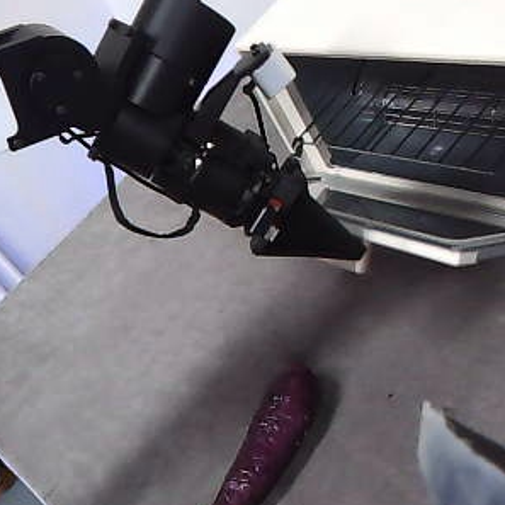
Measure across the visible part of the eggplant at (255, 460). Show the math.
True span ≈ 3.6 cm
Edges: (239, 452), (281, 474)
Apparent span = √((281 - 239)² + (474 - 452)²) = 47 px
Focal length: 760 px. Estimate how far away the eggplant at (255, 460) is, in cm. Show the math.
Depth = focal length × true span / apparent span = 760 × 3.6 / 47 = 58.2 cm
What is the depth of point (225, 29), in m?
0.496
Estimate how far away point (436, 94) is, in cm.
69.7
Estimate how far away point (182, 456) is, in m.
0.675
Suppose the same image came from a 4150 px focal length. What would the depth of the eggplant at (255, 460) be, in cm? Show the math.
Depth = focal length × true span / apparent span = 4150 × 3.6 / 47 = 317.9 cm
